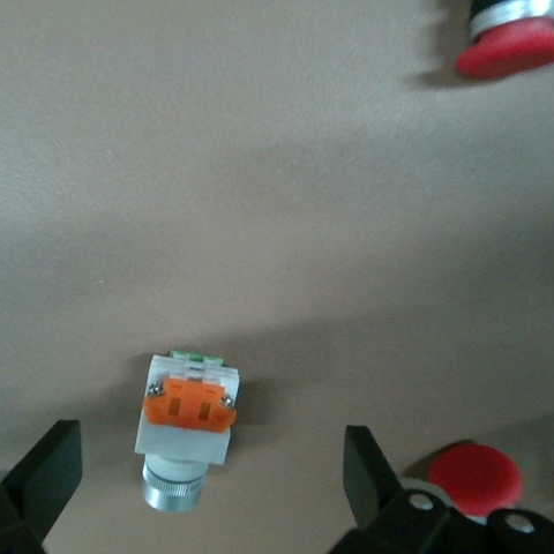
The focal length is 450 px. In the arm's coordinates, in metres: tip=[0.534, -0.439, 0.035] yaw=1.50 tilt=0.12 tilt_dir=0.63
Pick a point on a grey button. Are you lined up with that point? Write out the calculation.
Grey button: pixel (188, 425)
Where the gripper would land: (212, 437)
Offset right in the image ≈ -0.009 m
Offset up in the image ≈ 0.006 m
Image right, in the arm's axes = (cos(yaw), sin(yaw)) = (cos(1.50), sin(1.50)) = (0.071, 0.997)
Image up, in the arm's axes = (-sin(yaw), cos(yaw)) = (-0.997, 0.071)
Move = offset right · image right + offset up · image up = -0.009 · (0.071, 0.997) + 0.006 · (-0.997, 0.071) = (-0.007, -0.009) m
New position = tip + move = (0.534, -0.439) + (-0.007, -0.009) = (0.527, -0.448) m
Length of the move = √((-0.007)² + (-0.009)²) = 0.011 m
Lined up (within 0.02 m)? 0.011 < 0.02, so yes
